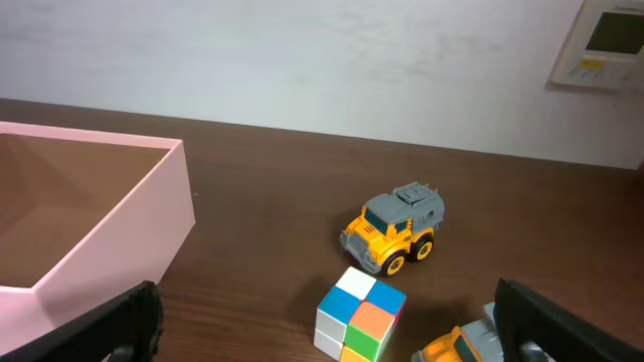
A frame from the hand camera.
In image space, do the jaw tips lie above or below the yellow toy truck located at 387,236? below
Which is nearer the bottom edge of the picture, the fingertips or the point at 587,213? the fingertips
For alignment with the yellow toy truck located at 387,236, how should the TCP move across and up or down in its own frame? right by 6.2 cm; down by 10.2 cm
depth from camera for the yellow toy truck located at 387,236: roughly 30.2 cm
